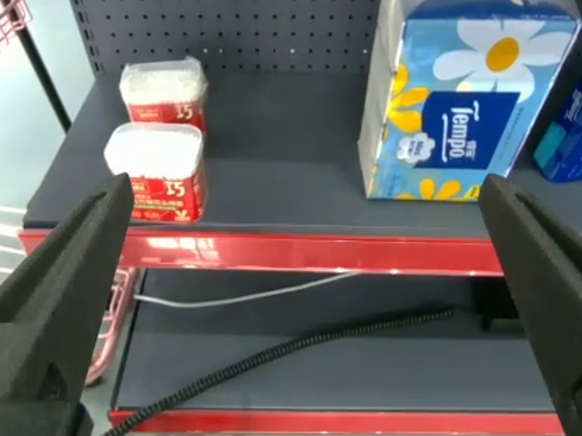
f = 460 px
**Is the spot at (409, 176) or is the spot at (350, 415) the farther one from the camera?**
The spot at (350, 415).

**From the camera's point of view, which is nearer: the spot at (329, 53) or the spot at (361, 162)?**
The spot at (361, 162).

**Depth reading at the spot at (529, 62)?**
389 mm.

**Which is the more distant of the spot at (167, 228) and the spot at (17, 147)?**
The spot at (17, 147).

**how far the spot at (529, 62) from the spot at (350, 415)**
603 mm.

